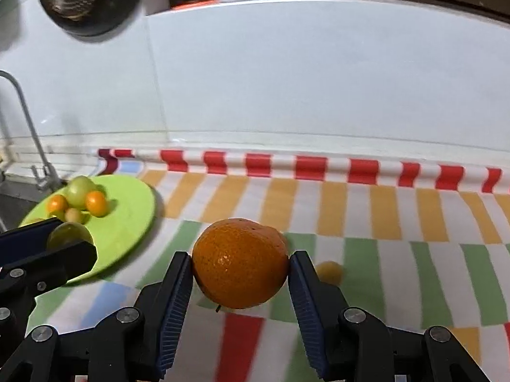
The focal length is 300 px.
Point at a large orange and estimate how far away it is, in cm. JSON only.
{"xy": [240, 257], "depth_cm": 10.9}
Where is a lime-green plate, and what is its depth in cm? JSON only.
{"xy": [119, 231], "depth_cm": 35.3}
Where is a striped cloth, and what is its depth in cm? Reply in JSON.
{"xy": [473, 263], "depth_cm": 24.7}
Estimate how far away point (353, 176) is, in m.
0.395
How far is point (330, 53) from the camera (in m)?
0.339
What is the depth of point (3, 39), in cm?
44.1
